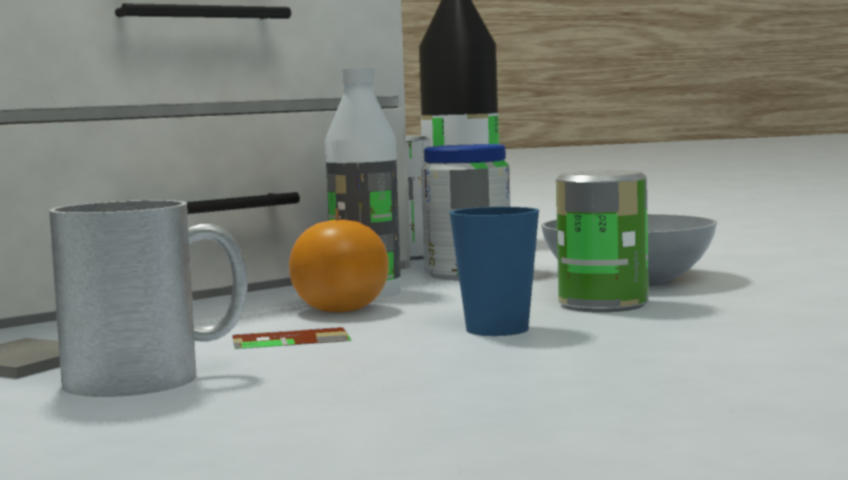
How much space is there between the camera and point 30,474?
23.59 inches

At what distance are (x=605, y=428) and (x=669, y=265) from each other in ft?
1.478

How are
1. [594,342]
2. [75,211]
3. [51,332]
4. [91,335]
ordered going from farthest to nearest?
[51,332], [594,342], [75,211], [91,335]

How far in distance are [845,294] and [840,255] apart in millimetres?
243

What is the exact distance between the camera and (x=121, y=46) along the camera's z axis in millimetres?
1035

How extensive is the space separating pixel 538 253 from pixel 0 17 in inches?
24.75

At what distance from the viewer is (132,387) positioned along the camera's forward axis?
0.753m

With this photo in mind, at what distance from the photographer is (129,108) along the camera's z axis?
1.057m

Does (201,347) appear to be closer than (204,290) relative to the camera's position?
Yes

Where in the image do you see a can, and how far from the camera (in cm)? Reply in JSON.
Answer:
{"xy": [602, 240], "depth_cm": 96.9}

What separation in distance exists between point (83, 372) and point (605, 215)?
0.425 m

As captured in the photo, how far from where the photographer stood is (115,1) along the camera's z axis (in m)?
1.029

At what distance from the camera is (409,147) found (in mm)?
1309

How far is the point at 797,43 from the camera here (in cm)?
401.7

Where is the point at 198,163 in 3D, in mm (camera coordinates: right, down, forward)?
(-202, -68, 1090)

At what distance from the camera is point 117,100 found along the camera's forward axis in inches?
40.80

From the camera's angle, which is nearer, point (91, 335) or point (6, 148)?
point (91, 335)

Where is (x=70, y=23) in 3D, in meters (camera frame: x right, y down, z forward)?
(-0.291, -0.179, 1.005)

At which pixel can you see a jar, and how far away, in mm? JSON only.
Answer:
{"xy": [456, 189], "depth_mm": 1157}
